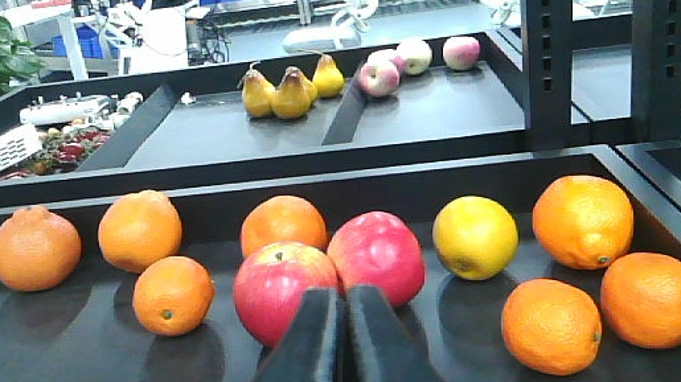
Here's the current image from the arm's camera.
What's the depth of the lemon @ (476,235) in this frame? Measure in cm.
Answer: about 63.1 centimeters
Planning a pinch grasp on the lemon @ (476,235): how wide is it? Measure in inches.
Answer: about 3.2 inches
